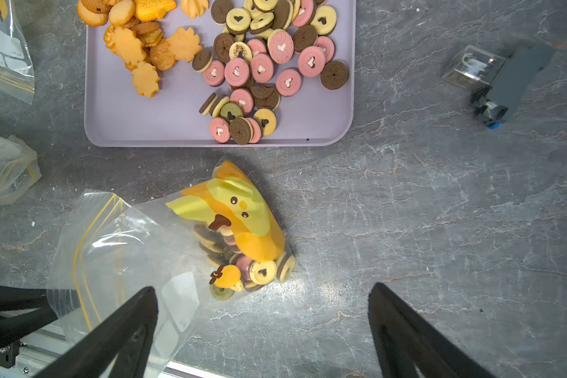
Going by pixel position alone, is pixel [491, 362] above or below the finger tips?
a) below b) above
a
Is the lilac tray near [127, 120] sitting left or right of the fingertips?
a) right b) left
b
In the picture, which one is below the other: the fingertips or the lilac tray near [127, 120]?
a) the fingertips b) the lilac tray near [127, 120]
a
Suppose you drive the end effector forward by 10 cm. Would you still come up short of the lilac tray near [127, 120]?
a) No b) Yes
b
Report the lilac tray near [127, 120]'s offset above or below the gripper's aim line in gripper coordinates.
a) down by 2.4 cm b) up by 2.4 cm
b
